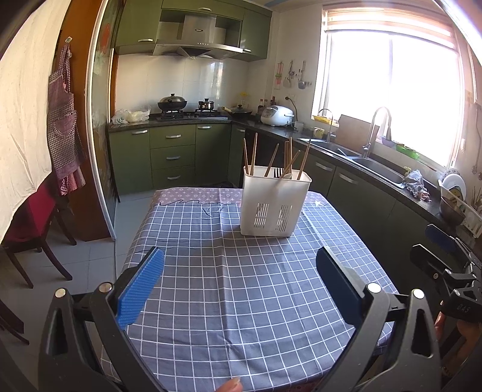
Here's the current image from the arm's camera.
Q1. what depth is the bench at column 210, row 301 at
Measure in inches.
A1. 11.0

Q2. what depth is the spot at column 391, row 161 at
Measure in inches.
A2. 40.5

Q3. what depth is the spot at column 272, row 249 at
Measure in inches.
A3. 16.0

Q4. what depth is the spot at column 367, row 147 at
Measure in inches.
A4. 42.0

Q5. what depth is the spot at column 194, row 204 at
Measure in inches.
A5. 21.2

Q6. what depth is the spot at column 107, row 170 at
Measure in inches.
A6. 53.2

